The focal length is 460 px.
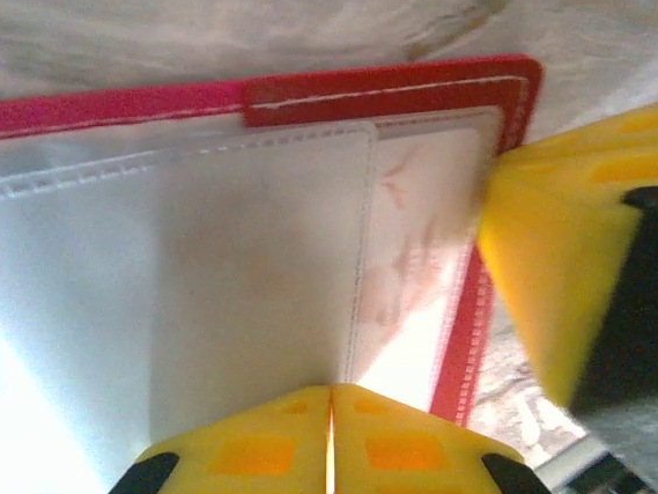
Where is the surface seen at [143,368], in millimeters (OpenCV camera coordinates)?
(-29, 19, 71)

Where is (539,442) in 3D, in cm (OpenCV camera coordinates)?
(9.0, 8.3, 19.5)

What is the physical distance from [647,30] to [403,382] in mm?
95

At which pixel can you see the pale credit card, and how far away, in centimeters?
(427, 237), 8.6 centimeters

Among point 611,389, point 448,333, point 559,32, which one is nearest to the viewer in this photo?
point 611,389

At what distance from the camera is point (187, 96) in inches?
2.23

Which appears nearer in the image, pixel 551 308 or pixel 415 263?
pixel 551 308

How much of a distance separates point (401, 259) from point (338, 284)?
0.045ft

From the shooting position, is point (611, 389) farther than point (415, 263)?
No

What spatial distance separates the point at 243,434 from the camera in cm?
7.0

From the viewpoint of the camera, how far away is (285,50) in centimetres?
6.2

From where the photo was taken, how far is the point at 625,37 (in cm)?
9.4

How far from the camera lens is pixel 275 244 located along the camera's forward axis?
7.1 cm

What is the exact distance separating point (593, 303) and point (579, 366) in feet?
0.035

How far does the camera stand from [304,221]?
0.234 feet

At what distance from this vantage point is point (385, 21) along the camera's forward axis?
0.067m

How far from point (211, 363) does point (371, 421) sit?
2.8cm

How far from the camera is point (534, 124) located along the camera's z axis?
94 mm
